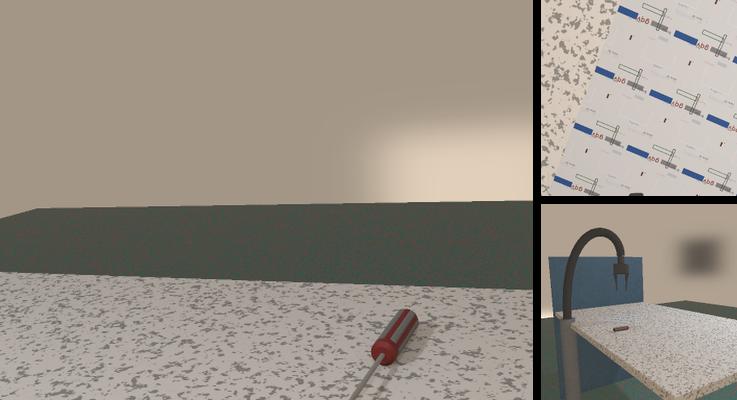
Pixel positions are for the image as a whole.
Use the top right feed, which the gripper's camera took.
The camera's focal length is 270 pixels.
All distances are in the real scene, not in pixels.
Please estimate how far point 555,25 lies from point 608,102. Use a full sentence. Point 555,25 and point 608,102 sit about 0.096 m from each other.
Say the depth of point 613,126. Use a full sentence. The distance between the camera and point 613,126 comes out to 0.304 m.
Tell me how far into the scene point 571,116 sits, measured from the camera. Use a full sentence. The estimated depth of point 571,116 from the camera is 0.310 m.
